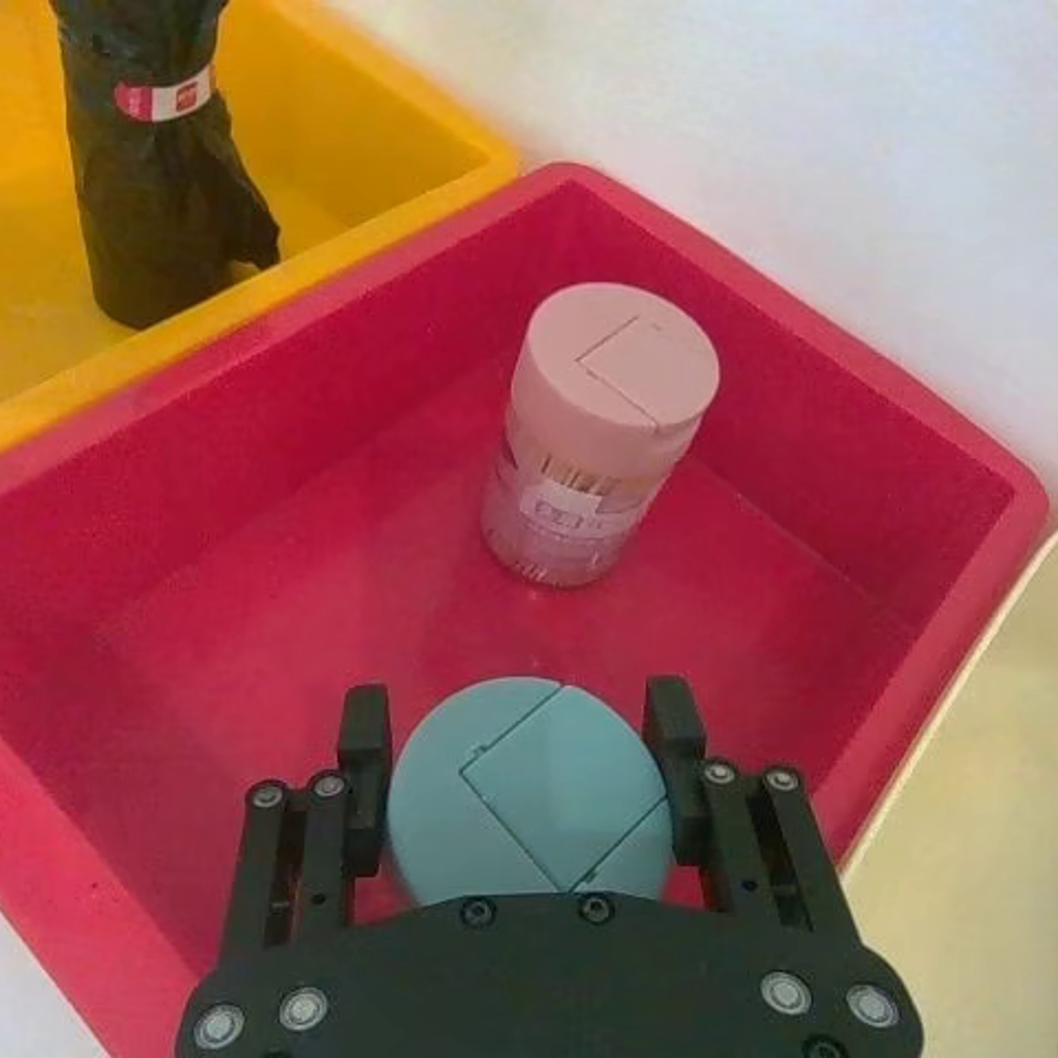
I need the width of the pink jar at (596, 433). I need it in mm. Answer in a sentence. To grasp the pink jar at (596, 433), the gripper must open about 44 millimeters.
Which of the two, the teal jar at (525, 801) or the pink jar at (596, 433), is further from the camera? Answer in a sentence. Of the teal jar at (525, 801) and the pink jar at (596, 433), the one farther from the camera is the pink jar.
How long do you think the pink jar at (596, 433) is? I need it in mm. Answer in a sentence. The longest side of the pink jar at (596, 433) is approximately 88 millimeters.
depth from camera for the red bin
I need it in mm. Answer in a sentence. In this image, the depth of the red bin is roughly 221 millimeters.
